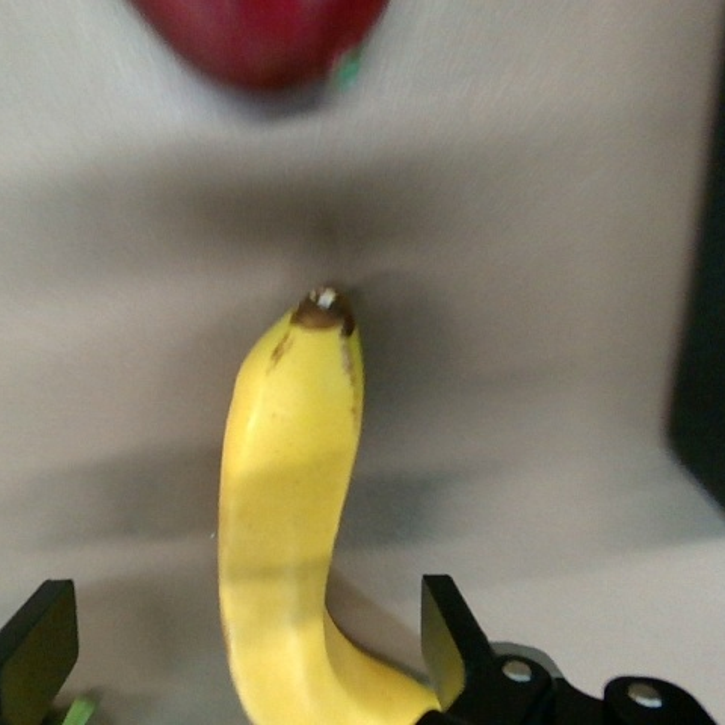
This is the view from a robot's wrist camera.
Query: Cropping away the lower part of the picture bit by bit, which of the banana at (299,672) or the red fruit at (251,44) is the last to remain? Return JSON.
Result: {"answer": "the red fruit"}
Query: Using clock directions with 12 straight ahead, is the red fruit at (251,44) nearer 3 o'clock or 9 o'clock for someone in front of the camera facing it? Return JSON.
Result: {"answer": "3 o'clock"}
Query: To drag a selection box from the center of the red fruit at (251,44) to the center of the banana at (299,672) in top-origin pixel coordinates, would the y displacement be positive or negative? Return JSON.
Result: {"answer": "positive"}
